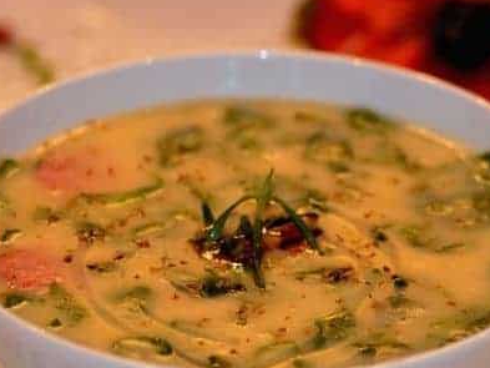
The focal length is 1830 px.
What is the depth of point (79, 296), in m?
0.435
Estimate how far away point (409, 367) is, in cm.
39.1
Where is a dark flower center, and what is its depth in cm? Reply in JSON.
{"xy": [469, 33], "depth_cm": 66.3}
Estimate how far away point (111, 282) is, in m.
0.440
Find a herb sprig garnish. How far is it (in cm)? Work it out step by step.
Pixel: (254, 226)
Edges: (205, 231), (303, 221)
Size in the image = √((303 - 205)² + (231 - 221)²) = 99 px
Physical size ≈ 2.5 cm
Distance = focal length × physical size / size in the image = 1830 × 2.5 / 99 = 46.2 cm
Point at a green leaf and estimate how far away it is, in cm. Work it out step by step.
Pixel: (124, 195)
Edges: (81, 198), (162, 186)
Size in the image = √((162 - 81)² + (198 - 186)²) = 82 px
Physical size ≈ 2.2 cm
Distance = focal length × physical size / size in the image = 1830 × 2.2 / 82 = 49.1 cm
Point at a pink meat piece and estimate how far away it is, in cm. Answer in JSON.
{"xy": [26, 270], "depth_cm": 44.5}
